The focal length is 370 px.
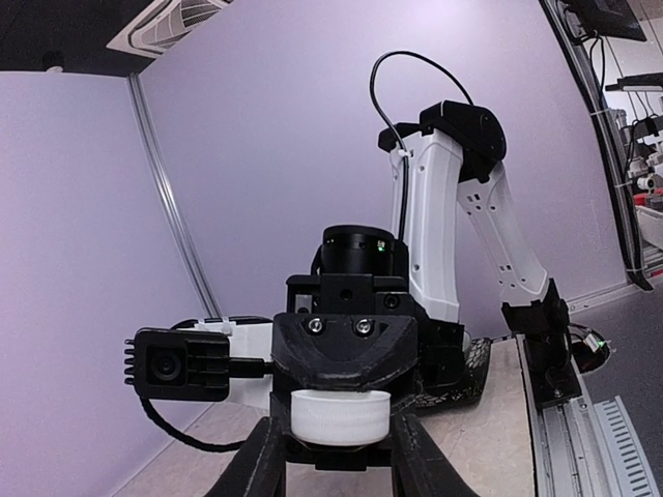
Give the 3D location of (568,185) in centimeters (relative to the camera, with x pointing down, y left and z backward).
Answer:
(-12.3, -45.8, -60.4)

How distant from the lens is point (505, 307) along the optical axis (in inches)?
18.25

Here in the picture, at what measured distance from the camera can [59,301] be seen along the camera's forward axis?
1.947 ft

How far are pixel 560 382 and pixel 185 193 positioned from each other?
0.95 metres

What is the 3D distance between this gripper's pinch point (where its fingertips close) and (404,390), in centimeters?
6.6

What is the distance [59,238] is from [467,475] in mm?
842

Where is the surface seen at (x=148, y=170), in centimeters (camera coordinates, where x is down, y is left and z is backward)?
(-21.8, 50.8, -91.0)

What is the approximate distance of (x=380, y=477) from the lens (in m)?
0.42

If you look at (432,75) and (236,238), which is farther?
(236,238)

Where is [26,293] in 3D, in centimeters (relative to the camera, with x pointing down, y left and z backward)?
(8.6, 59.1, -53.0)

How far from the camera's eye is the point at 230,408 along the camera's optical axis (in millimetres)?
778

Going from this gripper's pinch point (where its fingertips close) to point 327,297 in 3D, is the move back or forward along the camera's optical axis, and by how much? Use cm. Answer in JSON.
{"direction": "forward", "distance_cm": 8.3}

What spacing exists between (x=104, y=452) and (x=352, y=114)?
2.867 feet

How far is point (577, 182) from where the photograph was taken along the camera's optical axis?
594 millimetres

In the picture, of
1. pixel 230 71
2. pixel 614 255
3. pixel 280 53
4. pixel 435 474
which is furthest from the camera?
pixel 230 71

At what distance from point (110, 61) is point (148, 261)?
5.162 ft

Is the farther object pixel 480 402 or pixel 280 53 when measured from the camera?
pixel 280 53

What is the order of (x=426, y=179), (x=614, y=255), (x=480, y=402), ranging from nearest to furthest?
(x=426, y=179), (x=480, y=402), (x=614, y=255)

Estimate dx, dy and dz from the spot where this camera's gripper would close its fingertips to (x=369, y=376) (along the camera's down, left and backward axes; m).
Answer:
(-0.011, -0.010, -0.015)

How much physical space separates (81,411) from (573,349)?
0.91 m

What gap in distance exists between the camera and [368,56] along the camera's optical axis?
0.68 metres

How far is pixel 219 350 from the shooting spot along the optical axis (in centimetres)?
16.7

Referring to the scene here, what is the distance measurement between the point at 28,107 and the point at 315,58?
68.1 cm

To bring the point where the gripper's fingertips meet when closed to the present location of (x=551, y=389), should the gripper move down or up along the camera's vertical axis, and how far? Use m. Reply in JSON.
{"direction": "down", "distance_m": 0.147}

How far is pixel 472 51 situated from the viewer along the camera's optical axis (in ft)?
1.99

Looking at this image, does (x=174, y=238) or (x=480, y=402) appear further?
(x=174, y=238)

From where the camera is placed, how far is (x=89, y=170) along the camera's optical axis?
2.401ft
